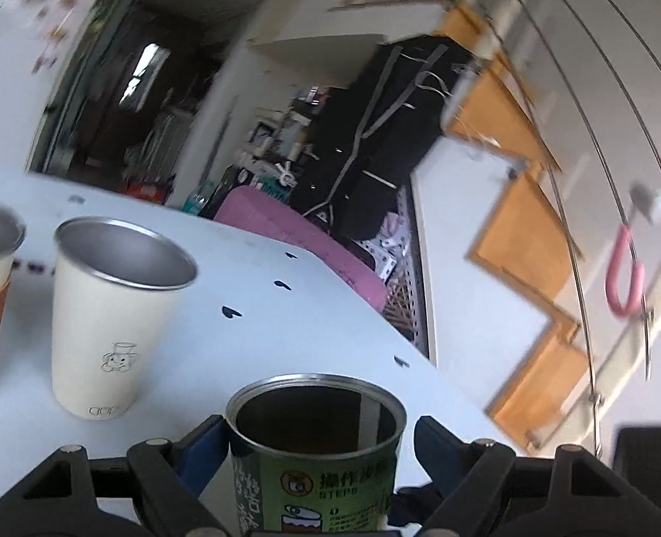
[request] So how far away from us is the spot at (233, 218) in this picture, in millimetres?
[reply] Roughly 1288 millimeters from the viewpoint.
[request] the depth at the spot at (390, 365), in millimetres?
[reply] The depth is 531 millimeters.
[request] What distance is the spot at (250, 244) from the camera at, in millimetres?
[reply] 742 millimeters from the camera.
[request] Going by depth from the camera, is the spot at (128, 410) the nearer one relative to the spot at (362, 241)? Reply YES or NO.
[reply] YES
[request] Depth to the spot at (606, 427), please. In millimetres, please.
[reply] About 904 millimeters from the camera.
